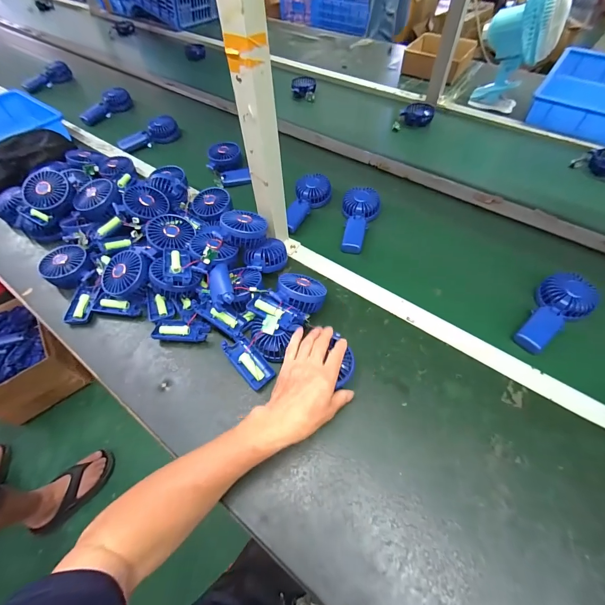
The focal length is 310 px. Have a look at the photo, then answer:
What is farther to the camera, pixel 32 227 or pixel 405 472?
pixel 32 227

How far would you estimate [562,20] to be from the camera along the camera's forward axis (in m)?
0.805

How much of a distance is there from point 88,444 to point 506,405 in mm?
1351

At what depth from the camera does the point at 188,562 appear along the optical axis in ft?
2.632

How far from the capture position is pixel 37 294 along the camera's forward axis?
1.960 feet

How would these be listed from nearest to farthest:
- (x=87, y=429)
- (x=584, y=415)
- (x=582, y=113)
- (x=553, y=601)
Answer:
(x=553, y=601) < (x=584, y=415) < (x=582, y=113) < (x=87, y=429)

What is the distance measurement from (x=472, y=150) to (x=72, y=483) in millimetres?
1652

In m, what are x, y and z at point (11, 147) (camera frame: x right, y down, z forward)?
(-0.747, -0.399, 0.791)

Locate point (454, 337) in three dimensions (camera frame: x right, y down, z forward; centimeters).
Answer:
(26.4, 6.2, 53.6)

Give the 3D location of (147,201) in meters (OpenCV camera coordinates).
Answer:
(-0.330, -0.215, 0.655)

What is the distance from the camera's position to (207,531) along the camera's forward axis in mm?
847

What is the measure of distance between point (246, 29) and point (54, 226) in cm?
58.5

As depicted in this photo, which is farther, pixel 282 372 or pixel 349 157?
pixel 349 157

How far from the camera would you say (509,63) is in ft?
3.015

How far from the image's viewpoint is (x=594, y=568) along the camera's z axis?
359 millimetres

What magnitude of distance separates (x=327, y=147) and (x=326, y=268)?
0.429 metres

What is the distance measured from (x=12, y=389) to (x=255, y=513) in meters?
1.114

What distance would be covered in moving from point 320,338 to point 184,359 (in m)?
0.238

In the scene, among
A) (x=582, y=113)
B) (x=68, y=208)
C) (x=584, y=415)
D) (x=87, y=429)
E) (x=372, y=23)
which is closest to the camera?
(x=584, y=415)

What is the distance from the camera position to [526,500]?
1.304ft

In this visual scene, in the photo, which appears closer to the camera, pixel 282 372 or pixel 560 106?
pixel 282 372

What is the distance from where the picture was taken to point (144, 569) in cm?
32.7

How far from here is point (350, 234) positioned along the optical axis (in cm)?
67.2
